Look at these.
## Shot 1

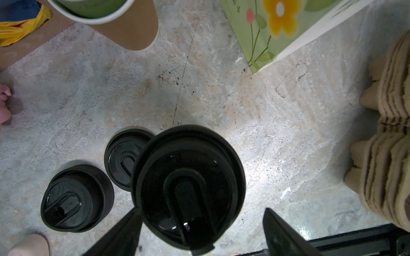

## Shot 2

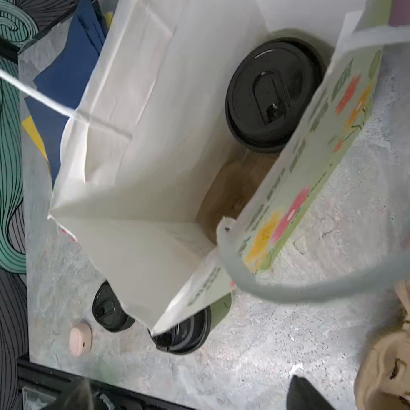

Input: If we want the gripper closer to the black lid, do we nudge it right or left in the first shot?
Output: left
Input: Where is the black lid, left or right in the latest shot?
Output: right
